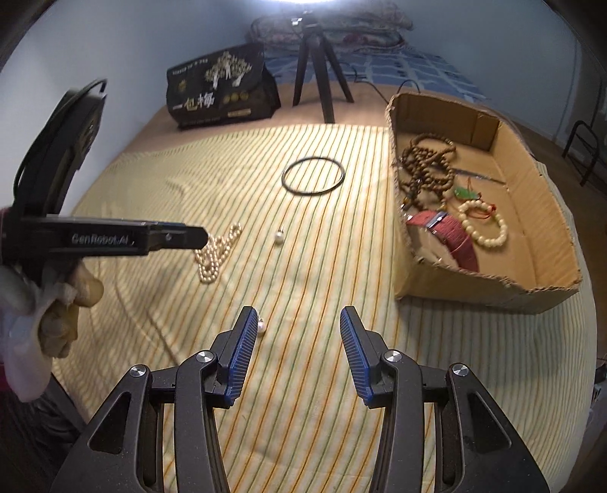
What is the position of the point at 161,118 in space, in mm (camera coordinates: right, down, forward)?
(-394, -386, 508)

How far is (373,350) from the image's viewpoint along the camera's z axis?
0.267ft

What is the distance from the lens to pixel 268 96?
34.5cm

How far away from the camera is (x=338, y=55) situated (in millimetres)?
717

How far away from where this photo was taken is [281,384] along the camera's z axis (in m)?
0.144

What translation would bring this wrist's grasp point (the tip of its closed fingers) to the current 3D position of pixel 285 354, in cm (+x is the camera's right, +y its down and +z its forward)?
(-1.0, 3.6, 2.6)

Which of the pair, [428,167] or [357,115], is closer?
[428,167]

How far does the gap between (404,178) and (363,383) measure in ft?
0.710

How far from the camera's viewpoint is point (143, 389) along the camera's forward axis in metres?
0.054

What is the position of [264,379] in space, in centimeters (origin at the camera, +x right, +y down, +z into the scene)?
(-2.4, 9.0, 14.8)

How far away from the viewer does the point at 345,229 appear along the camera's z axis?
20.4 cm

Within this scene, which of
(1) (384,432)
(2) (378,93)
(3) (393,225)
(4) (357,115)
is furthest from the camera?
(2) (378,93)

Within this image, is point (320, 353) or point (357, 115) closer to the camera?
point (320, 353)

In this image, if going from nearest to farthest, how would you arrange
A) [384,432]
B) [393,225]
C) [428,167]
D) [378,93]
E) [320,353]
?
[384,432], [320,353], [393,225], [428,167], [378,93]

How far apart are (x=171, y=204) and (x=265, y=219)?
0.473 feet

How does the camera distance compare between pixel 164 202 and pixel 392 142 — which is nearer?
pixel 392 142

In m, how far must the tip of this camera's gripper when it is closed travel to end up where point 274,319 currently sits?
0.048

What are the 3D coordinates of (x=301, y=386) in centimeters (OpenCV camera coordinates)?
(0.2, 9.2, 14.1)

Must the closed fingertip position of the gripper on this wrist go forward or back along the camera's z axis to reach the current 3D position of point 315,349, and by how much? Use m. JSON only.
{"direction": "forward", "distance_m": 0.025}

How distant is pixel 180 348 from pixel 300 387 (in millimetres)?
104

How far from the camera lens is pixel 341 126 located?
0.303 metres

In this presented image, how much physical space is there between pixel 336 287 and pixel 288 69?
796 millimetres

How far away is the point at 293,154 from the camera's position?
0.280 metres

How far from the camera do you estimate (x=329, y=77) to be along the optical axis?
0.522 metres

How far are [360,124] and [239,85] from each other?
0.221 metres

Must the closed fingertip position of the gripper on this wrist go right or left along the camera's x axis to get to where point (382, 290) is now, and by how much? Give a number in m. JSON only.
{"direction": "right", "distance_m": 0.064}

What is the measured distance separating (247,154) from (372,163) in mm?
169
